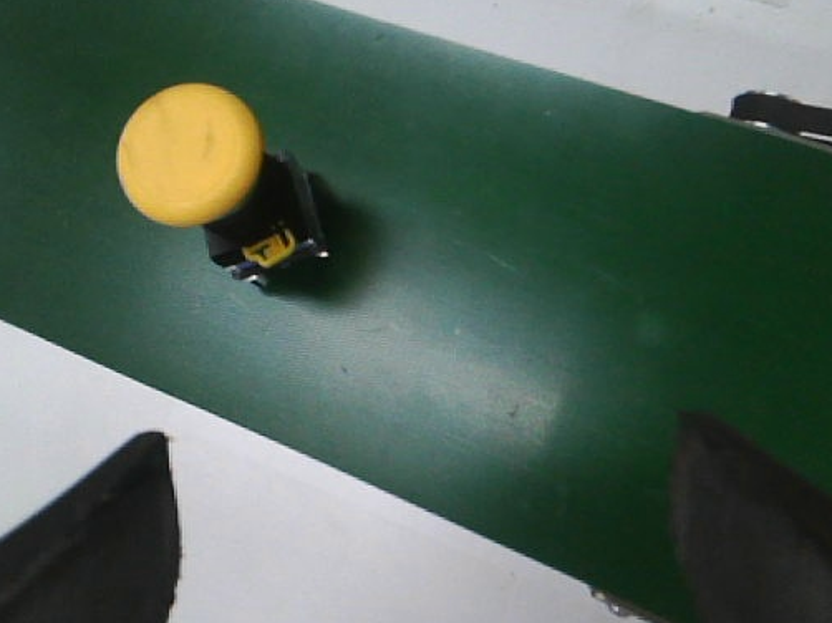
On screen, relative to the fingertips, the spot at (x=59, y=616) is lower.
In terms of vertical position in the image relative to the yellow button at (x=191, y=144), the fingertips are further down.
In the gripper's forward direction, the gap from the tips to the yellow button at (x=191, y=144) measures 93 mm.
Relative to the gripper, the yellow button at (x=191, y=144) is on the left.
